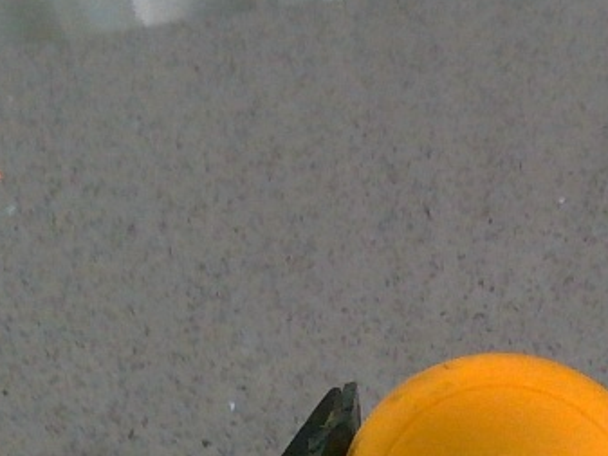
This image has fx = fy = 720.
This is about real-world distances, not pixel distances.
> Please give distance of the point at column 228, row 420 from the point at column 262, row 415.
0.012 m
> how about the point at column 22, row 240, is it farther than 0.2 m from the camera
yes
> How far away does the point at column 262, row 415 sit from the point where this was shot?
0.265 m
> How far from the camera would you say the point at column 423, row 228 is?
0.325 m
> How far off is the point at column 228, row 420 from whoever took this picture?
0.264 m
